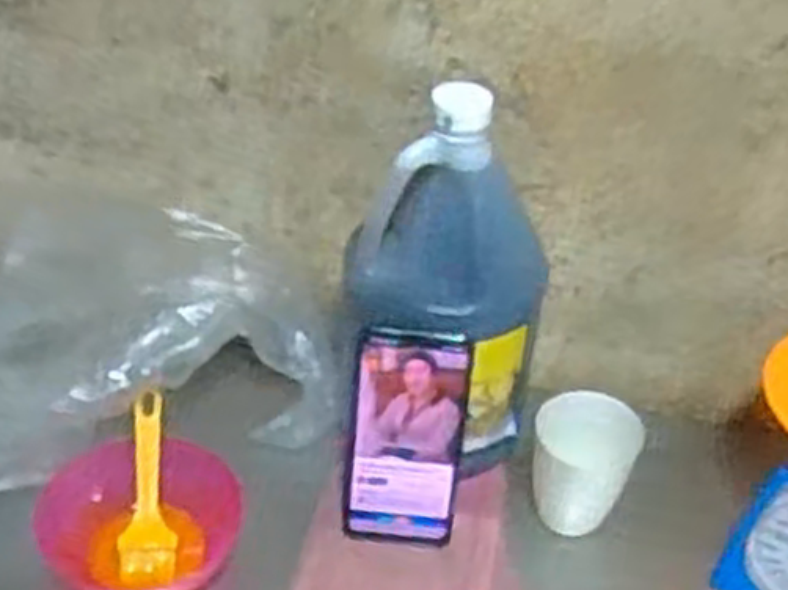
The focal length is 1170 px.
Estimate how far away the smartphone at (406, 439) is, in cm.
83.4
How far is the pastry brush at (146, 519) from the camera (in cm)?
85.2
